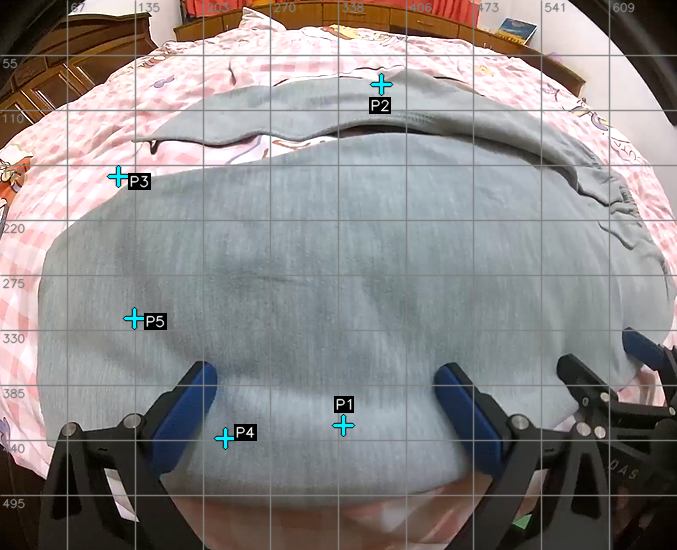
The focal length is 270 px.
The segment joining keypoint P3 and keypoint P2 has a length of 266 millimetres.
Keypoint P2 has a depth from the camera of 229 millimetres.
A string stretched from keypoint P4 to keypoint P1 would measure 43 millimetres.
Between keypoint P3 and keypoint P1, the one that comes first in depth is keypoint P1.
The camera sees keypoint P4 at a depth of 74 millimetres.
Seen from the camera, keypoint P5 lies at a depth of 90 millimetres.
